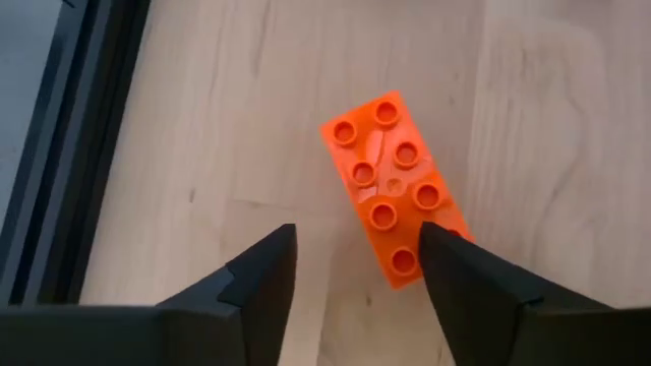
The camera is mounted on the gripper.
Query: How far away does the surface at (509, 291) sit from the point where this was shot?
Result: 6.3 cm or so.
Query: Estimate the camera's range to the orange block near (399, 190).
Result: It's about 10.8 cm away.
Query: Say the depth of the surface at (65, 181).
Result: It's about 13.4 cm away.
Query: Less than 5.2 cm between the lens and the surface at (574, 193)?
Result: no
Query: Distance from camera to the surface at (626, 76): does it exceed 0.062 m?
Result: yes
